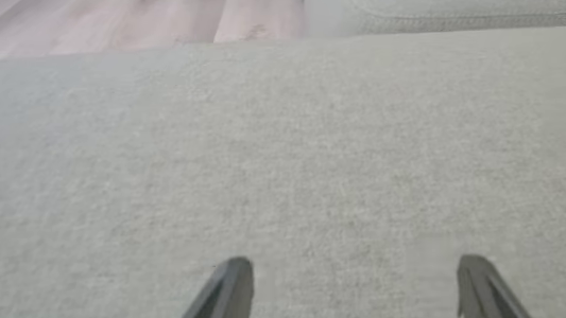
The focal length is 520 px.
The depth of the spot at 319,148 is 23.4 centimeters.
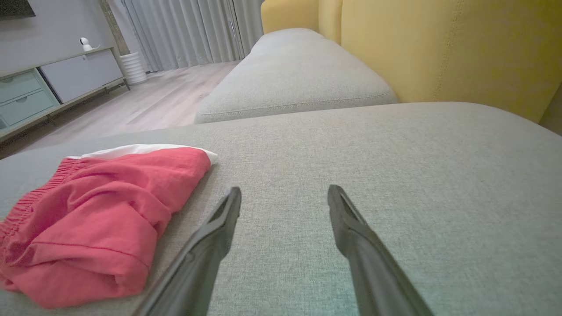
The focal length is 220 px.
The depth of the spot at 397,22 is 57.8 centimeters.
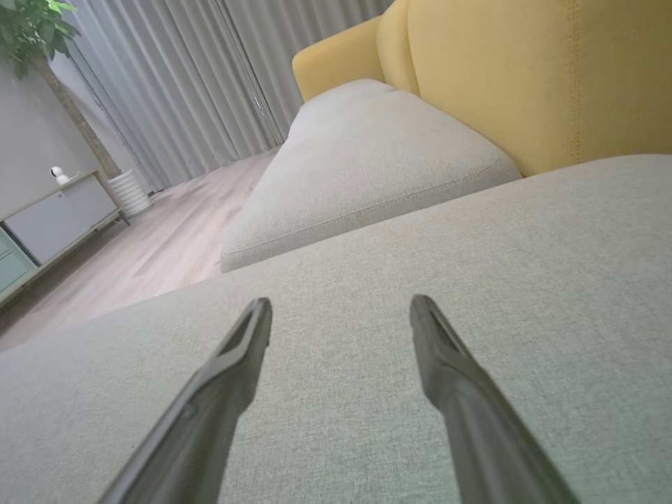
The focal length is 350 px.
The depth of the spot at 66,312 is 167.4 centimeters.
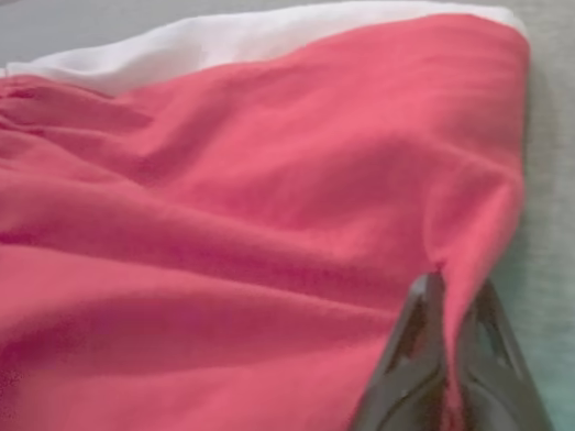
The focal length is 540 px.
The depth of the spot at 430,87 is 11.5 centimeters.
